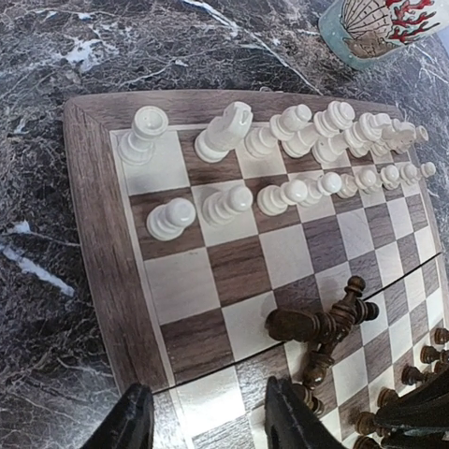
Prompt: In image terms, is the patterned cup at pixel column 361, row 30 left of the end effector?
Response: no

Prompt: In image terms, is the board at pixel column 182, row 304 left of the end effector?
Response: yes

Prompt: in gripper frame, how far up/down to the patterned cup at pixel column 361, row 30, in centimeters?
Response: up by 15.6

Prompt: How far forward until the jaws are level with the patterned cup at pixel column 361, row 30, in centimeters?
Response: 22.0

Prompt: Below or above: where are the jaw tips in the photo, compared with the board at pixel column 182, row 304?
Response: below

